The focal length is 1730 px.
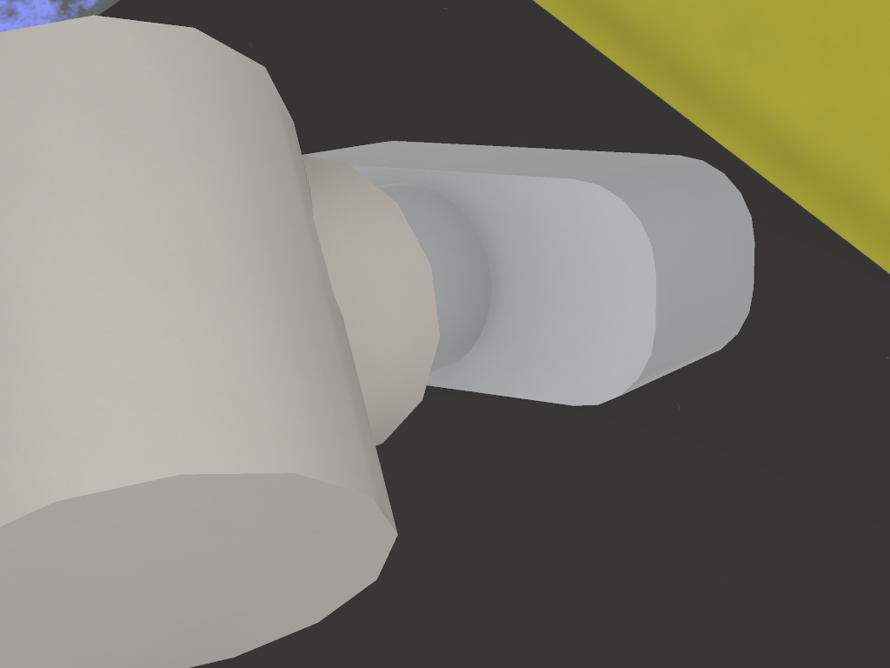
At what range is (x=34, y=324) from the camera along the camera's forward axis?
1.062 ft

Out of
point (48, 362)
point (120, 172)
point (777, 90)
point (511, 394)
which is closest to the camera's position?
point (48, 362)

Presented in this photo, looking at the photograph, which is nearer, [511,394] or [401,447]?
[511,394]

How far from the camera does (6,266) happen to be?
33.1 cm

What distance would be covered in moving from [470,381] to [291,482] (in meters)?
0.150

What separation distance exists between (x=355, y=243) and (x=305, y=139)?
698 millimetres

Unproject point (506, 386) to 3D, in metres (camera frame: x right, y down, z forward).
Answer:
(0.016, 0.014, 0.462)

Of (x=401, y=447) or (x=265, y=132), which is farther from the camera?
(x=401, y=447)

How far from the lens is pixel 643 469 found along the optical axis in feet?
3.190

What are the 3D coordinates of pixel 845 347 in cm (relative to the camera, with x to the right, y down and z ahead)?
(23.4, 0.8, 101.4)

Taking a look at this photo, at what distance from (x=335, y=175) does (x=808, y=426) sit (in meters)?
0.629

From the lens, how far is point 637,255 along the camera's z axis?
1.422 feet

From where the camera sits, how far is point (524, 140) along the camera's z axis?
1.084 m

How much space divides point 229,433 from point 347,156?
0.193m

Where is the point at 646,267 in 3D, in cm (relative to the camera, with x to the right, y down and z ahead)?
(5.0, -1.7, 43.3)

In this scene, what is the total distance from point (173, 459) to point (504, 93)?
0.815m

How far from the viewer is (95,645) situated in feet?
1.206

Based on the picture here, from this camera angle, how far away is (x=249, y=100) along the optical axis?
375mm

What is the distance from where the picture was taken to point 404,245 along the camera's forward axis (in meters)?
0.407

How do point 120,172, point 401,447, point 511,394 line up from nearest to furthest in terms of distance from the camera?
point 120,172 < point 511,394 < point 401,447

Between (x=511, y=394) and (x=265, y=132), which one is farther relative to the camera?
(x=511, y=394)

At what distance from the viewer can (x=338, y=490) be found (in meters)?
0.331

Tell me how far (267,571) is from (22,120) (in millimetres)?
104
